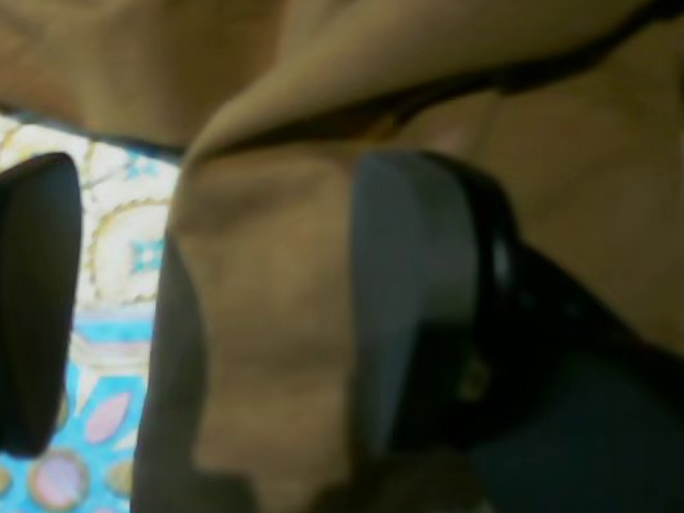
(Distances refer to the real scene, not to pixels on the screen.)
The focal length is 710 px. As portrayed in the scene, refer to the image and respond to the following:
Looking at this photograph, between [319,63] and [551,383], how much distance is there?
0.135 meters

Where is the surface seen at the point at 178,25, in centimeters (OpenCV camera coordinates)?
(-4.9, -6.9, 20.6)

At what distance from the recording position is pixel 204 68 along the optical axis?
20.9 cm

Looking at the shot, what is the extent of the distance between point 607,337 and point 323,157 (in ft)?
0.442

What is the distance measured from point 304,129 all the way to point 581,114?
0.263ft

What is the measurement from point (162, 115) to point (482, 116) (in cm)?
9.2

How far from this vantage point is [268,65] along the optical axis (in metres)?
0.216

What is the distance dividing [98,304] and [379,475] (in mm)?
90

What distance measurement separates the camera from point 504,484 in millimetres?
89

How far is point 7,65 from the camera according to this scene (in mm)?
200

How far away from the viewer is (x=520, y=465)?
0.085 m

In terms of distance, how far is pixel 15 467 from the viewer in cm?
18.6

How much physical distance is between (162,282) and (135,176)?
0.112ft

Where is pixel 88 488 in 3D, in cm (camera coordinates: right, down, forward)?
(-7.0, 6.4, 18.7)

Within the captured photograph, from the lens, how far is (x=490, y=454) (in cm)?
9.1

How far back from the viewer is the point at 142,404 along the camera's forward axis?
0.630 ft

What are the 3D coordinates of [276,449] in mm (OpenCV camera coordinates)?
(-18, 50, 186)

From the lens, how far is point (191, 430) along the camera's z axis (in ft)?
0.612
